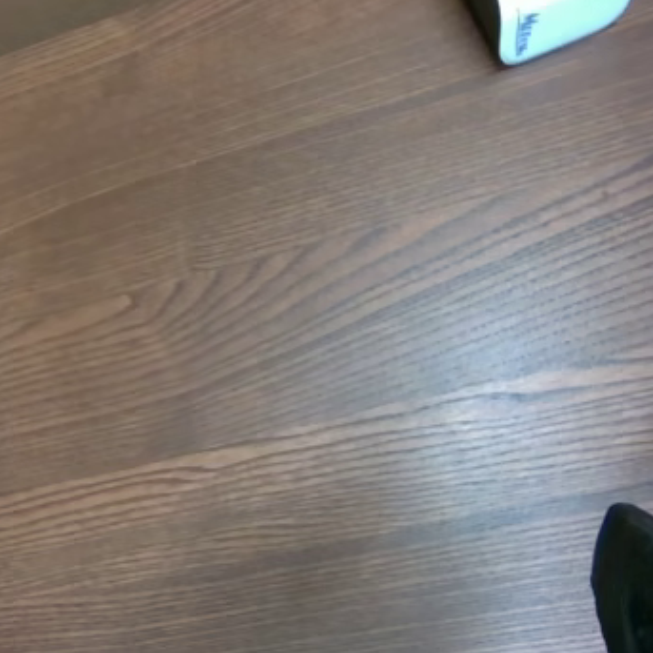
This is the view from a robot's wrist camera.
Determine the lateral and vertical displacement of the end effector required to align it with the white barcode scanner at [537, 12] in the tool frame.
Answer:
Right: 17.6 centimetres, up: 7.6 centimetres
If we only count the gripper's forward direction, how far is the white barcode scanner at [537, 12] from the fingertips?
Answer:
About 36.6 centimetres
